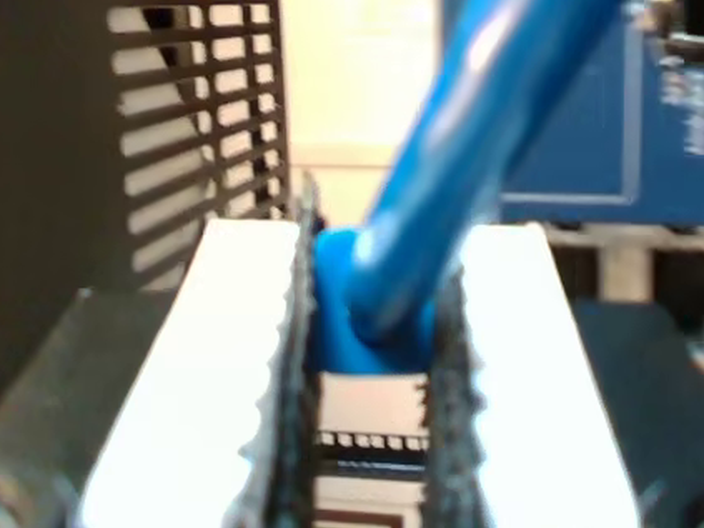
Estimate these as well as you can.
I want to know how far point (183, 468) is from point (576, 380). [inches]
1.2 inches
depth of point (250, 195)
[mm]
491 millimeters
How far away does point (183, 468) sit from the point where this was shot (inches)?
2.8 inches
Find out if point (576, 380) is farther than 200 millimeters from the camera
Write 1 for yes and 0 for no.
0
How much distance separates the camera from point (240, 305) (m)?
0.091 meters
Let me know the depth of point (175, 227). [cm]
41.4 centimeters
